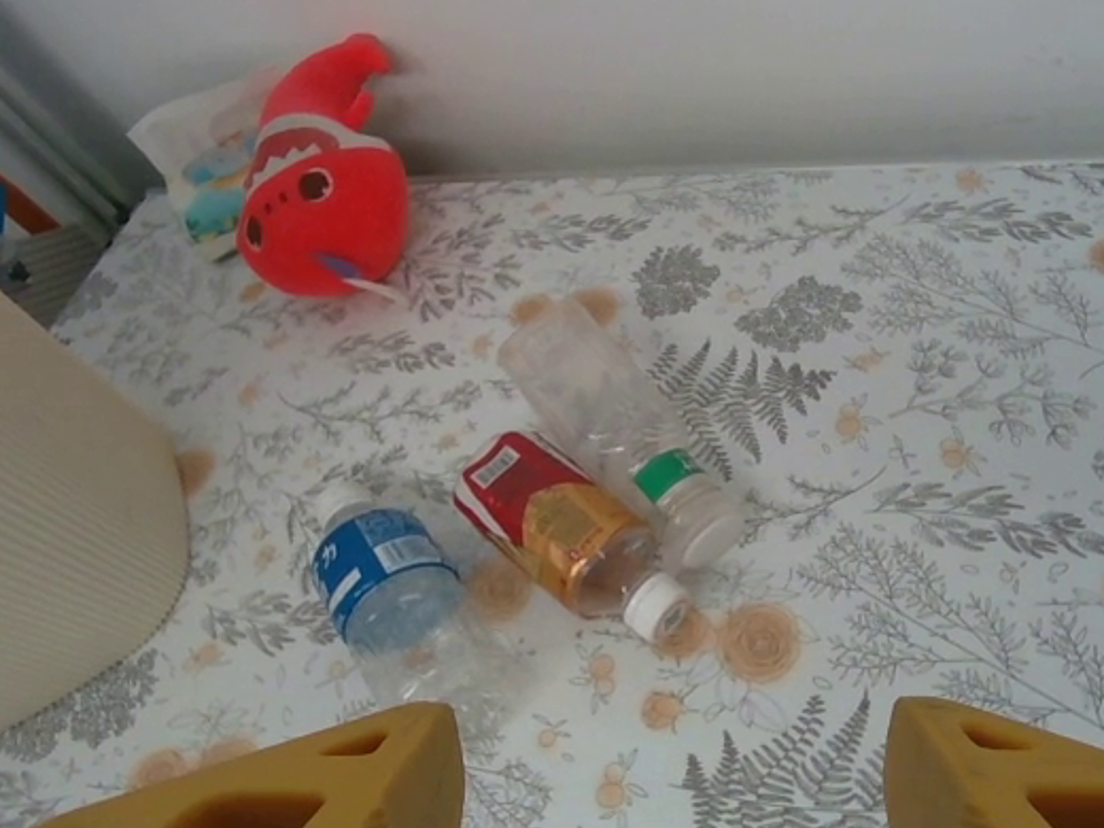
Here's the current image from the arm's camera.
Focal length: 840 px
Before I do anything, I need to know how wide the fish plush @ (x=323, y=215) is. 4.0 inches
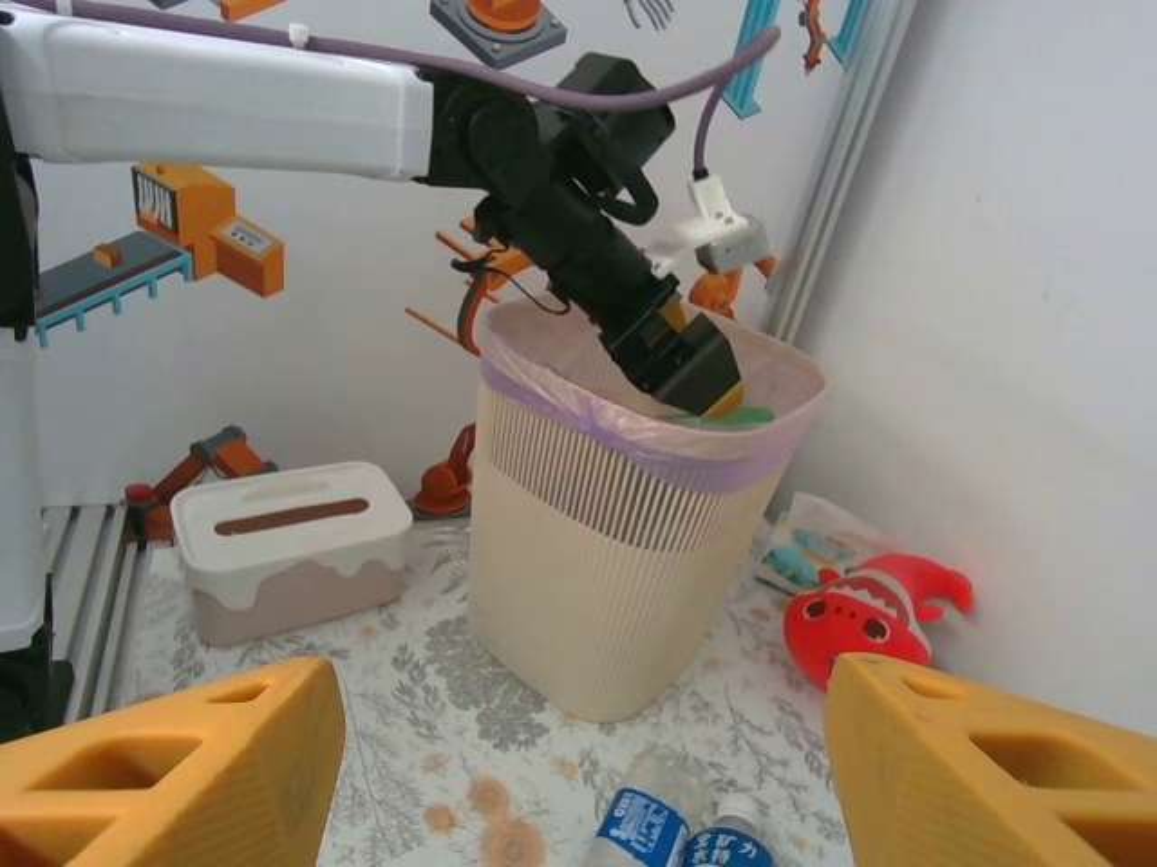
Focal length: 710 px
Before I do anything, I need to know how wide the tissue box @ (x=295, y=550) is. 7.3 inches
